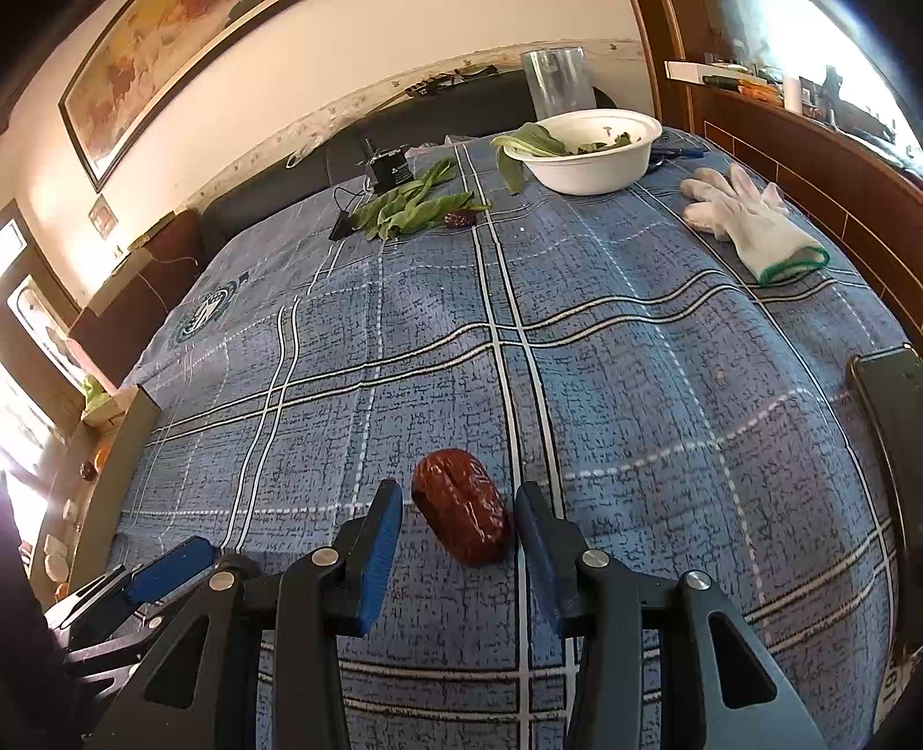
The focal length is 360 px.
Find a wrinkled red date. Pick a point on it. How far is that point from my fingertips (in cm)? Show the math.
Where the fingertips would meet: pixel (459, 495), depth ≈ 12.9 cm
Wrinkled red date: pixel (453, 490), depth ≈ 11.5 cm
Ahead = object depth - fingertip depth = 11.5 - 12.9 = -1.4 cm
Right of the fingertips ≈ -0.2 cm
Down from the fingertips ≈ -0.6 cm
Total distance = √(ahead² + right² + down²) = √((-1.4)² + (-0.2)² + (-0.6)²) = 1.5 cm
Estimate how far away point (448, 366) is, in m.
0.180
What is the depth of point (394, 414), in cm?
17.1
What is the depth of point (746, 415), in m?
0.111
